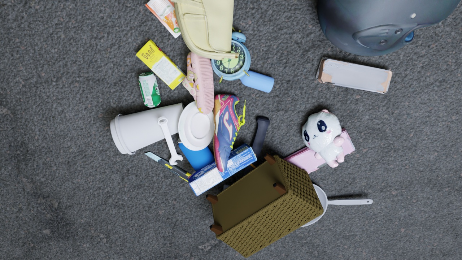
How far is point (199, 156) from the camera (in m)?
1.055
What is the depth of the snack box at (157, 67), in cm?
99.2
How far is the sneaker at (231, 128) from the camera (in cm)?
100.7
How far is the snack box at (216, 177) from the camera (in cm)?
105.8
